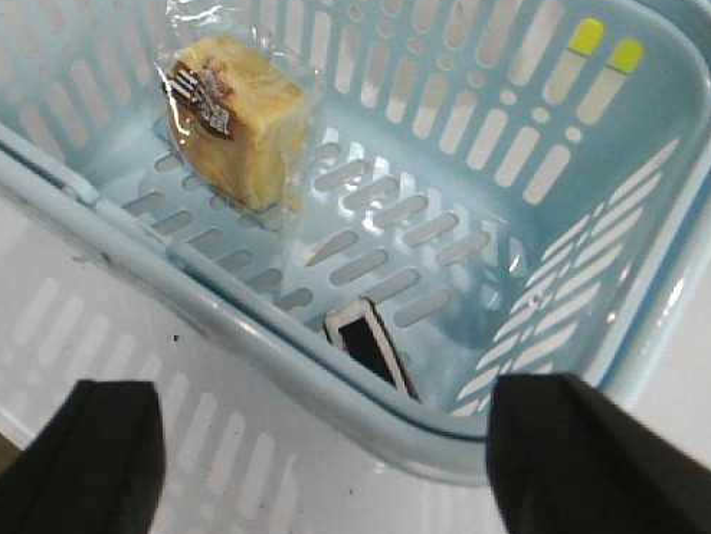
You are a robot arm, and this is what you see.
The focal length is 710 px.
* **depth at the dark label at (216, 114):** 36 cm.
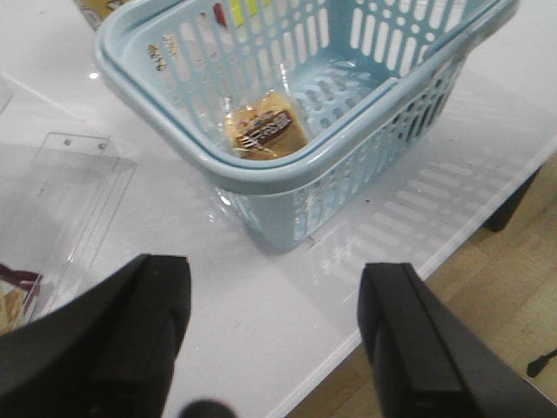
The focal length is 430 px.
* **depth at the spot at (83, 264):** 45 cm.
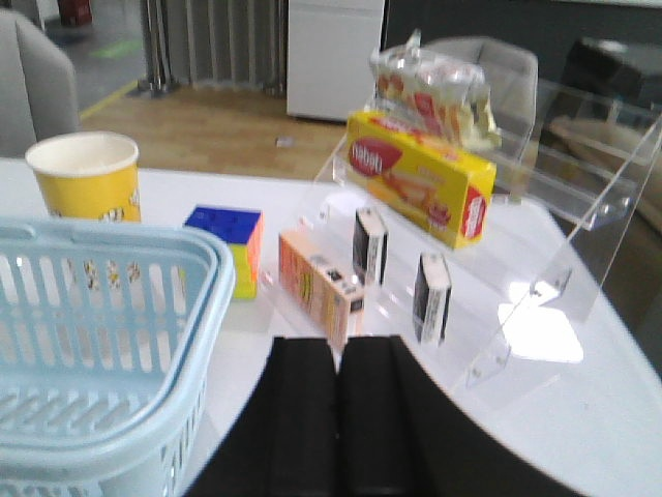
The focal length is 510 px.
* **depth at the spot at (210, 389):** 53 cm.
